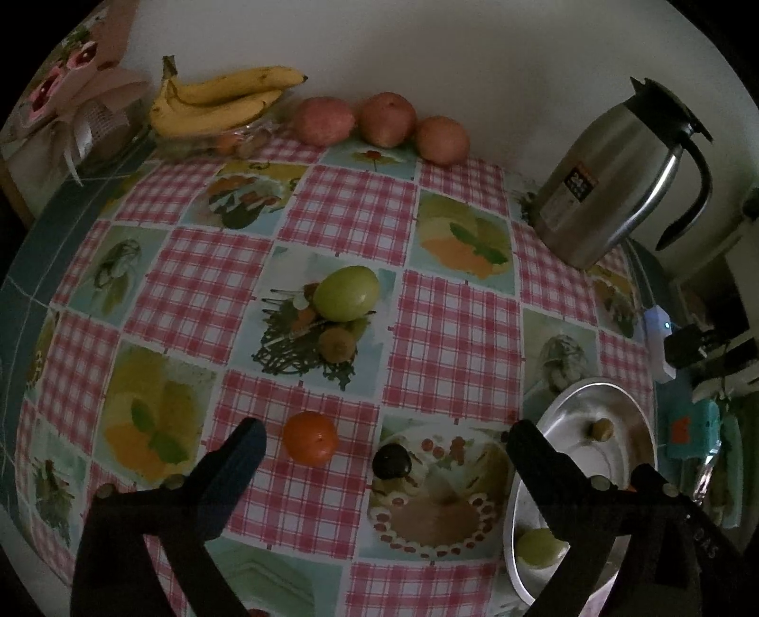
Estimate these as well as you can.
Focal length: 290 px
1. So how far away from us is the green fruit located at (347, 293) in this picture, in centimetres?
20.6
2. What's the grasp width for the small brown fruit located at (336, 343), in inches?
1.1
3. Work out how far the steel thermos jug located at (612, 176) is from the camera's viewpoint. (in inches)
8.0
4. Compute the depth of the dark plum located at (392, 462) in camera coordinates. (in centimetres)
18.2
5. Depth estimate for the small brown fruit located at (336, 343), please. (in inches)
8.0
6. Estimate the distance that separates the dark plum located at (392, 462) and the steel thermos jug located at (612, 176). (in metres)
0.348
